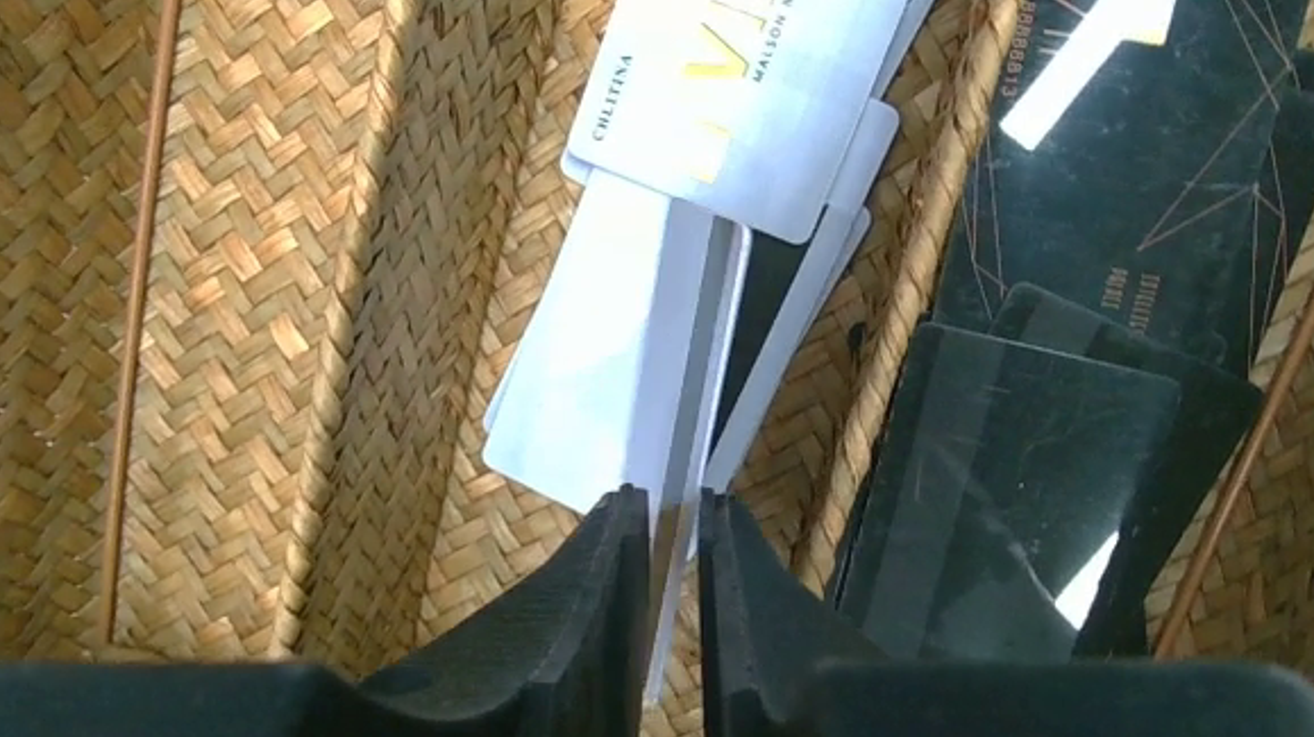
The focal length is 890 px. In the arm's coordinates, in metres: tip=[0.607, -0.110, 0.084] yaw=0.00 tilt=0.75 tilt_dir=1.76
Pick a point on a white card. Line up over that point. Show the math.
White card: pixel (691, 382)
Where the gripper would land: (704, 482)
Offset right in the picture ≈ -0.004 m
Offset up in the picture ≈ 0.018 m
Picture right, in the arm's axes = (cos(yaw), sin(yaw)) = (cos(0.00), sin(0.00)) = (1.000, 0.000)
Picture up, in the arm's axes = (-sin(yaw), cos(yaw)) = (0.000, 1.000)
Move = offset right × picture right + offset up × picture up = -0.004 × (1.000, 0.000) + 0.018 × (0.000, 1.000) = (-0.004, 0.018) m
Target = tip + move = (0.607, -0.110) + (-0.004, 0.018) = (0.603, -0.092) m
Distance to move = √((-0.004)² + 0.018²) = 0.018 m
Already lined up (within 0.02 m)? 0.018 < 0.02, so yes
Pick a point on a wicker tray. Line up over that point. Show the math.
Wicker tray: pixel (278, 302)
Where the gripper would land: (704, 482)
Offset right in the picture ≈ -0.105 m
Offset up in the picture ≈ 0.034 m
Picture right, in the arm's axes = (cos(yaw), sin(yaw)) = (cos(0.00), sin(0.00)) = (1.000, 0.000)
Picture up, in the arm's axes = (-sin(yaw), cos(yaw)) = (0.000, 1.000)
Move = offset right × picture right + offset up × picture up = -0.105 × (1.000, 0.000) + 0.034 × (0.000, 1.000) = (-0.105, 0.034) m
Target = tip + move = (0.607, -0.110) + (-0.105, 0.034) = (0.502, -0.076) m
Distance to move = √((-0.105)² + 0.034²) = 0.110 m
Already lined up (within 0.02 m)? 0.110 ≥ 0.02, so no
